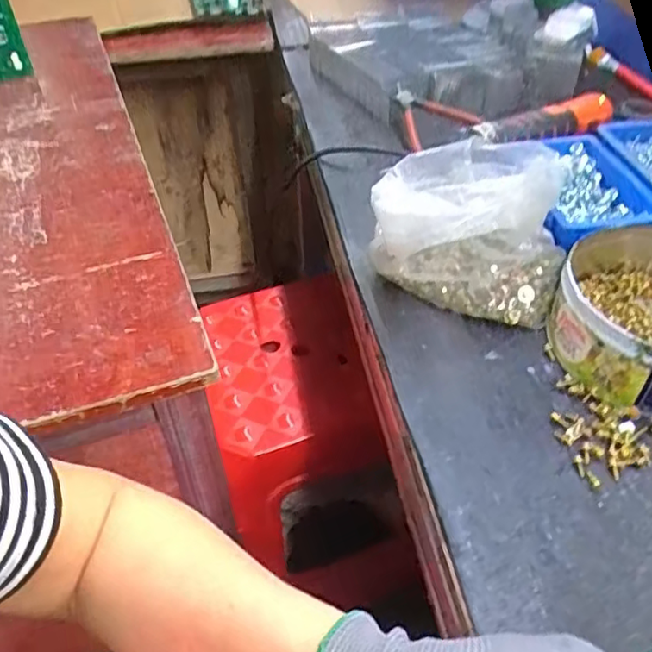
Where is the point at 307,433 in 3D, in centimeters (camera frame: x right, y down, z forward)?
(-2.2, 13.0, 75.2)

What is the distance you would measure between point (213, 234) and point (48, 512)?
45.91 inches

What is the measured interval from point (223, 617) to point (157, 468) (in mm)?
222

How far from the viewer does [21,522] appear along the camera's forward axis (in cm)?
28.1

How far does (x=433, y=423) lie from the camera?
1.398ft

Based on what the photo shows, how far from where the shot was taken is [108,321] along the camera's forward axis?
447 mm

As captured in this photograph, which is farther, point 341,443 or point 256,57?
point 256,57

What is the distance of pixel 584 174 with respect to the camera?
23.50 inches

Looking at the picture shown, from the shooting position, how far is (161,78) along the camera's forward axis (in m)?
1.042

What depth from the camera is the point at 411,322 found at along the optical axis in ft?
1.671

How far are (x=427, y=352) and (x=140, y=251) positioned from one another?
0.243 metres

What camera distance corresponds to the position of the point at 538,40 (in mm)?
818

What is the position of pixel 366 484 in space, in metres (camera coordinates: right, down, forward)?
(0.054, 0.208, 0.817)

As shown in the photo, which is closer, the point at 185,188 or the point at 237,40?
the point at 237,40

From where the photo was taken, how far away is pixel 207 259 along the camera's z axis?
1.454 meters

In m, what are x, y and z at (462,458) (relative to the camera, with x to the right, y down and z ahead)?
(0.090, 0.087, 0.408)

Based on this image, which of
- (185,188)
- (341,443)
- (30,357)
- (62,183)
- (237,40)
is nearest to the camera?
(30,357)

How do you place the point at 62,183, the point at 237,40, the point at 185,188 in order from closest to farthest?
the point at 62,183 → the point at 237,40 → the point at 185,188

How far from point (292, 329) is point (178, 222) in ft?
2.018

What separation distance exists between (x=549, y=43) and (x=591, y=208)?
0.364 meters

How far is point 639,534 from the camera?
370 millimetres

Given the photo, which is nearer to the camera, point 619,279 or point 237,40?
point 619,279

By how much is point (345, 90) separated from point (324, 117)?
0.041 meters
